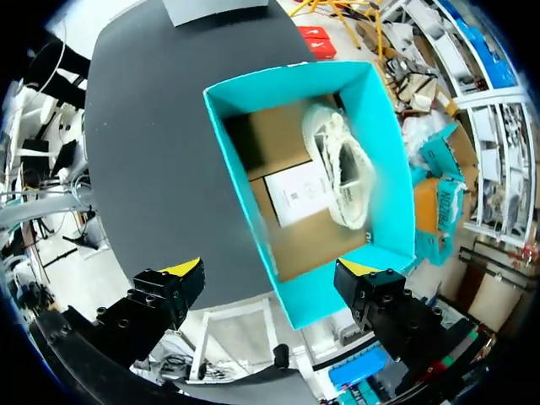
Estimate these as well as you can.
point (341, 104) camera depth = 34.9 cm
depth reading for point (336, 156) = 28.5 cm
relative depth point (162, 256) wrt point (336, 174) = 6.8 cm
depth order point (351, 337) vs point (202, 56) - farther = point (351, 337)
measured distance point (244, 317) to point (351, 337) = 86.0 cm
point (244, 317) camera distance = 123.5 cm
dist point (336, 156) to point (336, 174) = 3.1 cm
